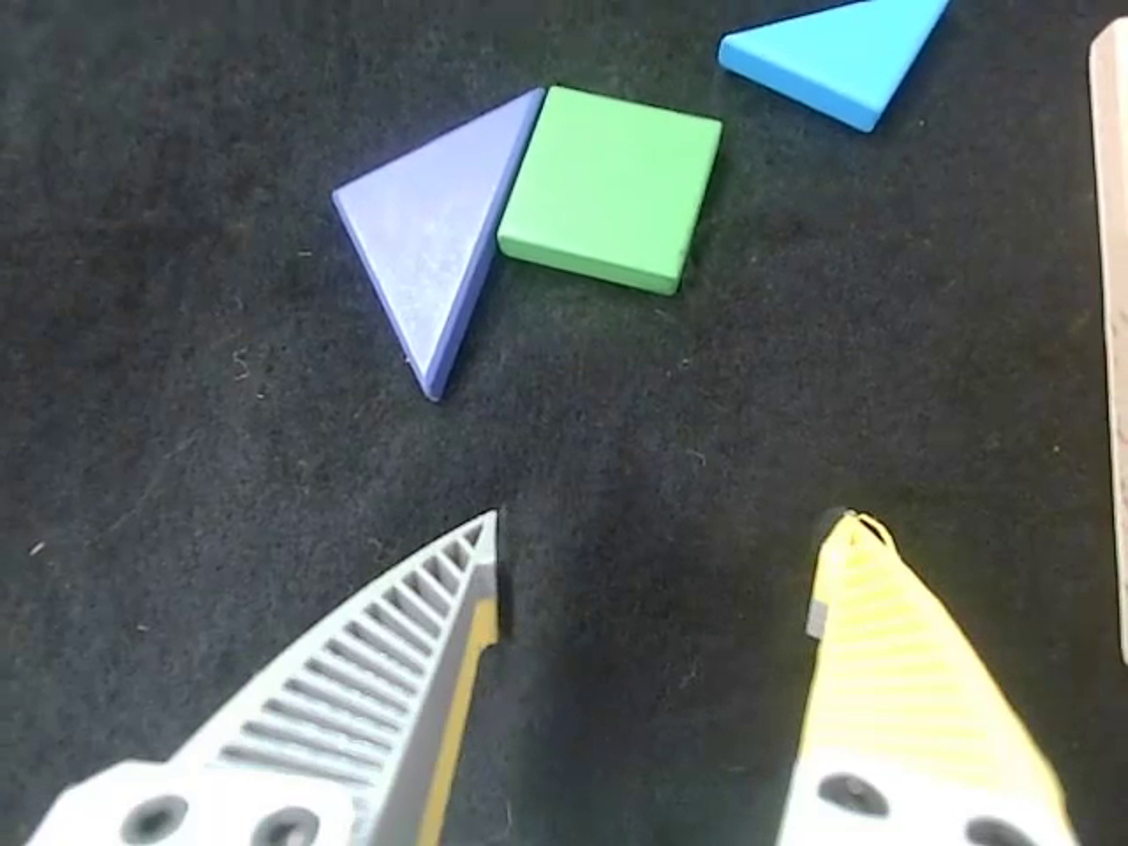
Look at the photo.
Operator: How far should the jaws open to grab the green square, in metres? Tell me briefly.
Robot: Roughly 0.036 metres.
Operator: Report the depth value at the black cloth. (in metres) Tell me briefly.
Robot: Estimated at 0.164 metres.
